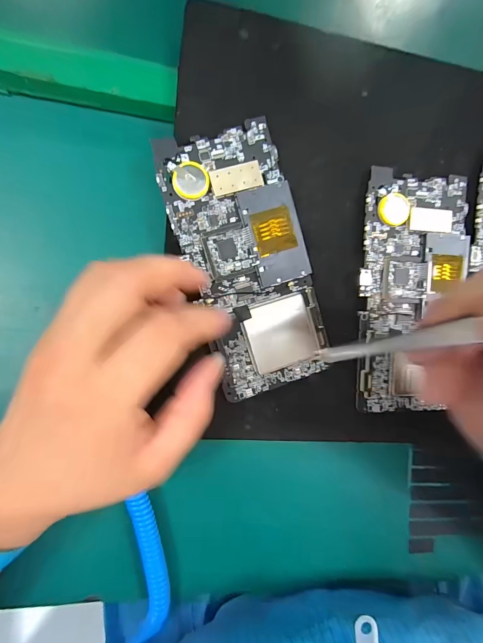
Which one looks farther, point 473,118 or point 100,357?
point 473,118

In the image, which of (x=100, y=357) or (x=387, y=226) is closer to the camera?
(x=100, y=357)

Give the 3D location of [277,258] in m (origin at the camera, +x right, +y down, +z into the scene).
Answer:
(0.022, -0.038, 0.195)

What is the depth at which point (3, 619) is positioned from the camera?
0.828m

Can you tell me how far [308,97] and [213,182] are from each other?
8.3 cm

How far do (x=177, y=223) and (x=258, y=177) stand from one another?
0.055 meters

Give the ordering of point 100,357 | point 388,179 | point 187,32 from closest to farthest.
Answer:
point 100,357 < point 187,32 < point 388,179

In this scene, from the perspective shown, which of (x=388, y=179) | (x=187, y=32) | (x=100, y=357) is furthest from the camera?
(x=388, y=179)

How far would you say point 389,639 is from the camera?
0.164m

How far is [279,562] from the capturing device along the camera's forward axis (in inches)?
8.66

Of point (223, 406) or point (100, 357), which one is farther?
point (223, 406)

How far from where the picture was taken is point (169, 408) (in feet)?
0.513

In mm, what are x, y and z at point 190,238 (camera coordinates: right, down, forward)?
(-30, -48, 189)

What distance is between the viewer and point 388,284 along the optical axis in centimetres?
21.1

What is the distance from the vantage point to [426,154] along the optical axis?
0.217m

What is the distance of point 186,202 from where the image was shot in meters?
0.187

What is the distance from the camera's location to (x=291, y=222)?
0.642 ft

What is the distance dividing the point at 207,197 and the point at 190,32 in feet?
0.289

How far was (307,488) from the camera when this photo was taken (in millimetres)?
237

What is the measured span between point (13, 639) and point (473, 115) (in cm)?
134.0

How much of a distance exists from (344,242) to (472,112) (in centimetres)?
12.1

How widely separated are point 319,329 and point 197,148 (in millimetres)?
129

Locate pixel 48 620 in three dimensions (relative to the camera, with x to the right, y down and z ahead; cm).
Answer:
(-51.2, 79.1, 86.3)
